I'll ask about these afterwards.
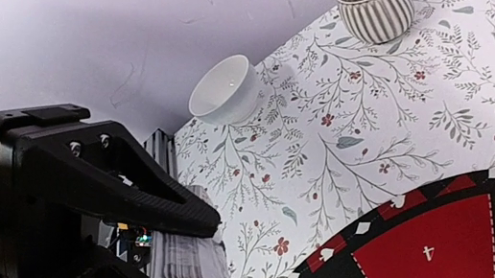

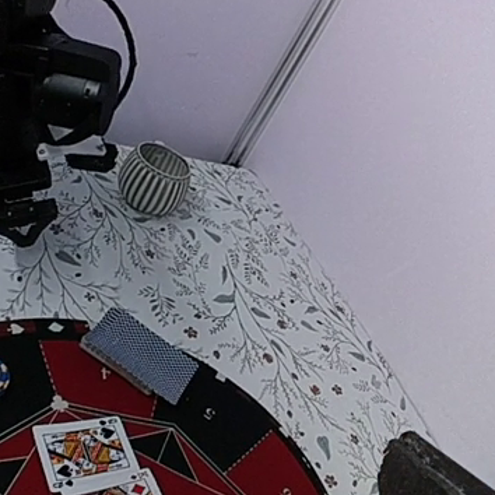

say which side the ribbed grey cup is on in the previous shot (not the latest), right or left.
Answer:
Right
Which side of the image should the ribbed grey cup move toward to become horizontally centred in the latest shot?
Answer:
Right
